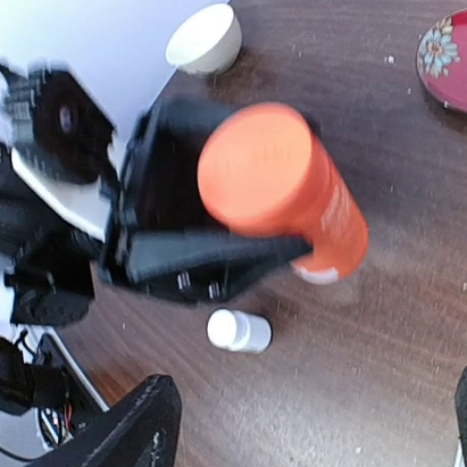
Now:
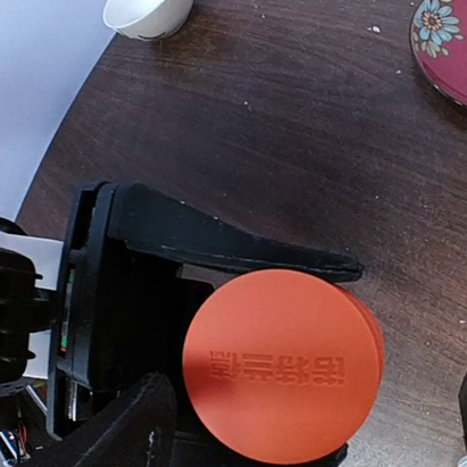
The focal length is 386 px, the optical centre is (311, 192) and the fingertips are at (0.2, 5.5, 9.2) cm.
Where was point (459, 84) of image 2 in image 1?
[457, 95]
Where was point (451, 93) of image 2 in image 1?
[450, 102]
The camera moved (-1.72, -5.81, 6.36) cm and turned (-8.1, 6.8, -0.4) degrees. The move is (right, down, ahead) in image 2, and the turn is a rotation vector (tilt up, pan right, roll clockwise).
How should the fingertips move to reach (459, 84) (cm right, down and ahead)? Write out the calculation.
Same point in image 1: (457, 95)
Lens distortion: large, but it mostly cancels out here
Without the rotation = (457, 95) rotated by (8.1, -6.8, 0.4) degrees = (413, 40)
Parallax in x = 413 - 459 = -46 px
Pixels from centre = 413 - 311 = 102 px
Depth = (focal length * move right - pixels from centre * move ahead) / parallax = (386 * (-1.72) - 102 * 6.36) / (-46) = (-663.92 - 648.72) / (-46) = -1312.64 / (-46) = 28.5 cm
Right of the camera ~ 11.9 cm
Down from the camera ~ -8.6 cm
From the fingertips = (right, down, depth) - fingertips = (11.9, -8.6, 28.5) - (0.2, 5.5, 9.2) = (11.7, -14.1, 19.3) cm
If I closed now, would that point be between the fingertips? no
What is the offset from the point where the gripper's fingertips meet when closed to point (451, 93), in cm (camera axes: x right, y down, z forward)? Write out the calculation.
Same point in image 1: (450, 102)
Lens distortion: large, but it mostly cancels out here
Without the rotation = (450, 102) rotated by (8.1, -6.8, 0.4) degrees = (406, 47)
Parallax in y = 47 - 93 = -46 px
Pixels from centre = 47 - 192 = -145 px
Depth = (focal length * move down - pixels from centre * move ahead) / parallax = (386 * (-5.81) - (-145) * 6.36) / (-46) = (-2242.66 - (-922.2)) / (-46) = -1320.46 / (-46) = 28.7 cm
Right of the camera ~ 11.2 cm
Down from the camera ~ -7.9 cm
From the fingertips = (right, down, depth) - fingertips = (11.2, -7.9, 28.7) - (0.2, 5.5, 9.2) = (11.0, -13.4, 19.5) cm
If I closed now, would that point be between the fingertips? no
